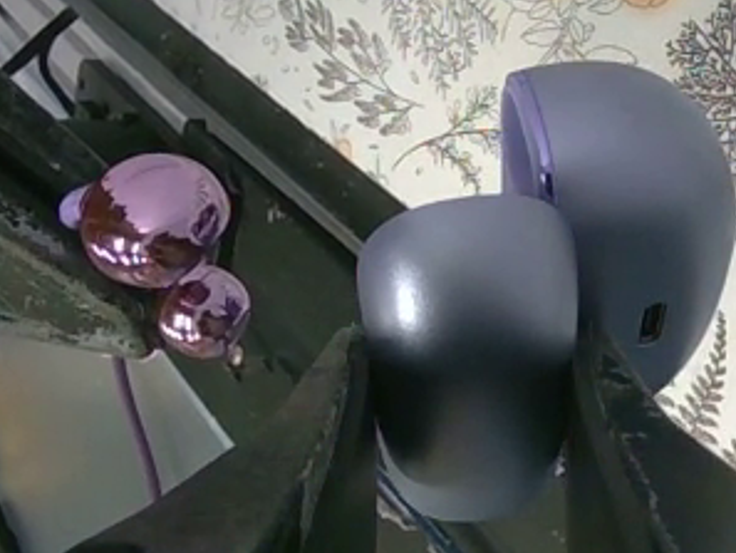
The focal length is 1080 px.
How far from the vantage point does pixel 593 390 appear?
11.3 cm

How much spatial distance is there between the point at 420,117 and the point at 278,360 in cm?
14.2

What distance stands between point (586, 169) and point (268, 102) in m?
0.36

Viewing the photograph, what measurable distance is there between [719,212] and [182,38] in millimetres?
453

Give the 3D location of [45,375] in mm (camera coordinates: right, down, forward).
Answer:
(-215, 66, 753)

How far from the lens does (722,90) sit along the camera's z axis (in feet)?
0.90

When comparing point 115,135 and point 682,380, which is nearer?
point 682,380

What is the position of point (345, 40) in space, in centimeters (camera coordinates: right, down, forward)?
(-0.8, -9.3, 42.2)

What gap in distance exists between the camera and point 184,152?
1.766ft

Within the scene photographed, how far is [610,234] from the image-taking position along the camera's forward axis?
12.9cm

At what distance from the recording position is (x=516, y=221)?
0.12m

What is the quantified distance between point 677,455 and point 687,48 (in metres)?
0.21

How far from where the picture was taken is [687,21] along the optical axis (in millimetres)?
282

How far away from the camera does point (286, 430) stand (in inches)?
4.17

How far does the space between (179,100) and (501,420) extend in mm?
449

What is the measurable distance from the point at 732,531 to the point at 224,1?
1.519ft

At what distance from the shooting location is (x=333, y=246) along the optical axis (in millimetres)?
439

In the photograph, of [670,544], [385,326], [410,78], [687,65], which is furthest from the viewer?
[410,78]

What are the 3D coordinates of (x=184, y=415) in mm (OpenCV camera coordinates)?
(-92, 70, 564)

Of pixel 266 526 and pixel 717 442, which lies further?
pixel 717 442

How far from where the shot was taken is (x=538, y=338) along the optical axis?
0.398 ft

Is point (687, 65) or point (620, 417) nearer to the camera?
point (620, 417)

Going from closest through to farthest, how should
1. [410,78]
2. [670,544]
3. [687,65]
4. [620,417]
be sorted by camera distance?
[670,544], [620,417], [687,65], [410,78]
